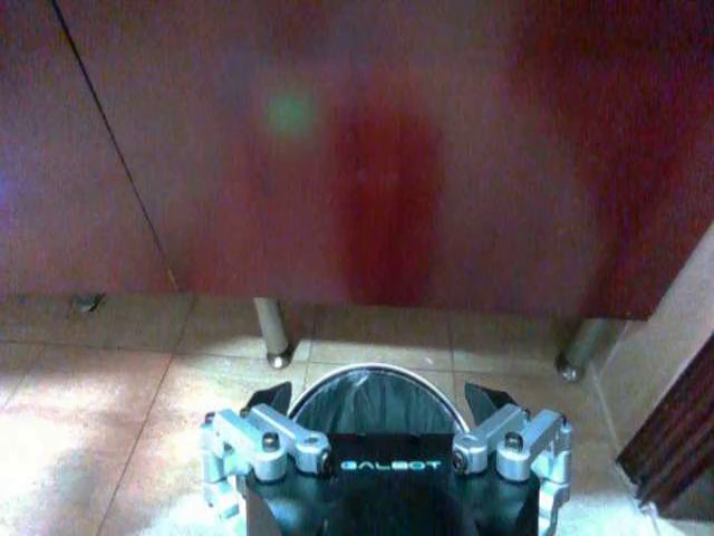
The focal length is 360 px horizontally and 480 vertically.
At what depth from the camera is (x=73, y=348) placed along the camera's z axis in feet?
2.632

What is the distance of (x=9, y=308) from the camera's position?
87.9 centimetres

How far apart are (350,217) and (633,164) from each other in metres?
0.331

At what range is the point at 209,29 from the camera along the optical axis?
0.369m

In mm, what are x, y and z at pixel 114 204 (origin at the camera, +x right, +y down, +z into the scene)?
(-347, -75, 509)

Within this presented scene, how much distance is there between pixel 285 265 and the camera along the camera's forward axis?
54.4 centimetres

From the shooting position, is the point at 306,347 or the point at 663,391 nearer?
the point at 663,391

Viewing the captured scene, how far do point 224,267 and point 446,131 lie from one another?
1.183 feet

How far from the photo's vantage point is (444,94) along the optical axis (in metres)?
0.382

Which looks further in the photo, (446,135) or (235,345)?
(235,345)

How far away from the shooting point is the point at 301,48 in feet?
1.214

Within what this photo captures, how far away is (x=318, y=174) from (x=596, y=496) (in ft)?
1.925

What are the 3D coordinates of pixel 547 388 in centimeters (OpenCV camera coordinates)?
(36.2, 16.3, 69.7)

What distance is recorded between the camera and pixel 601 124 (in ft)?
1.255

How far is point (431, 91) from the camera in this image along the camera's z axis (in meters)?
0.381

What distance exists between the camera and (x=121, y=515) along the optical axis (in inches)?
23.91

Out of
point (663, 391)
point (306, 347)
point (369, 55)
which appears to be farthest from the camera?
point (306, 347)

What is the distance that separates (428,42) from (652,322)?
0.473 m

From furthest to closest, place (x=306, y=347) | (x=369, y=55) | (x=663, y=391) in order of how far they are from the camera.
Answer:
(x=306, y=347) → (x=663, y=391) → (x=369, y=55)

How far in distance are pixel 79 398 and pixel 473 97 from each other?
2.769ft

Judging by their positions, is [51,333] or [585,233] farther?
[51,333]

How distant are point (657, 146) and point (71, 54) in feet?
2.120

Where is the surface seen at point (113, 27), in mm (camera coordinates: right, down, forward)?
(-259, -195, 377)
